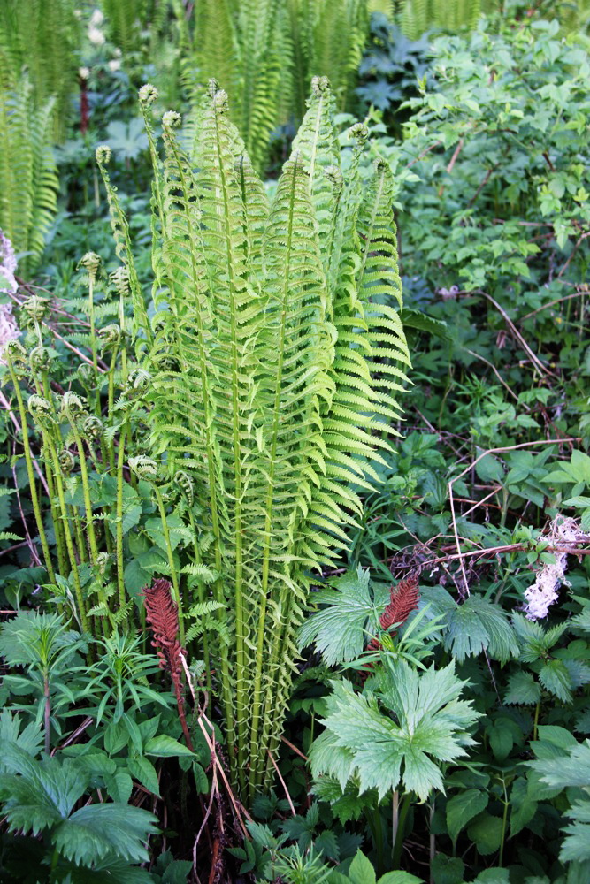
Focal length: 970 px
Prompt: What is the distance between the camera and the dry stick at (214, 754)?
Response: 1.22 meters

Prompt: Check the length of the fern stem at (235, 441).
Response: 0.87 meters

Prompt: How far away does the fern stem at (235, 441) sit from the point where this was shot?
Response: 1.21 meters

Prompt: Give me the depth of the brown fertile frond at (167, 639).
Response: 1.14 meters

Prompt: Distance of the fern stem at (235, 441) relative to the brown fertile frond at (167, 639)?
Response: 0.26 meters

